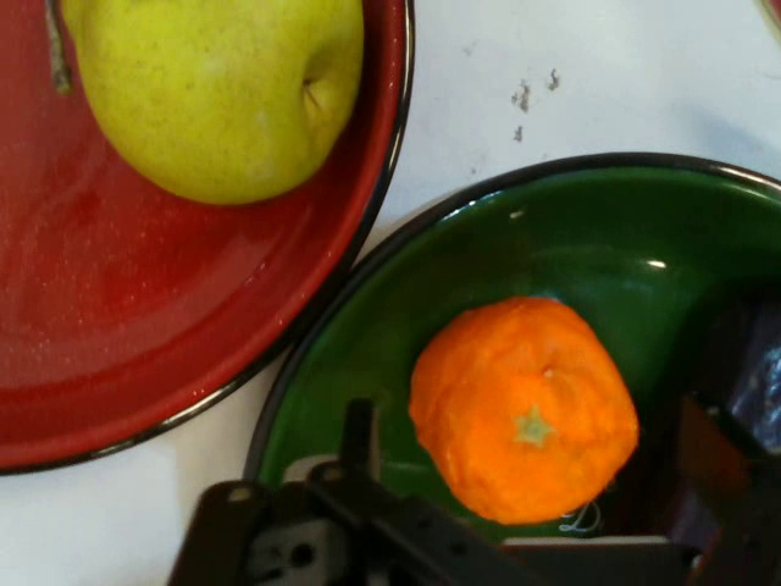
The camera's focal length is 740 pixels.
Operator: What's the minimum gripper opening that fits around the orange at column 524, row 409 in mm? Return JSON.
Robot: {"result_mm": 57}
Operator: I'm wondering how far the green plate at column 367, row 353 is from the orange at column 524, row 409. In mm, please. Return JSON.
Robot: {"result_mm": 57}
Operator: Let me know the depth of the green plate at column 367, row 353. In mm, please. Return JSON.
Robot: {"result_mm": 229}
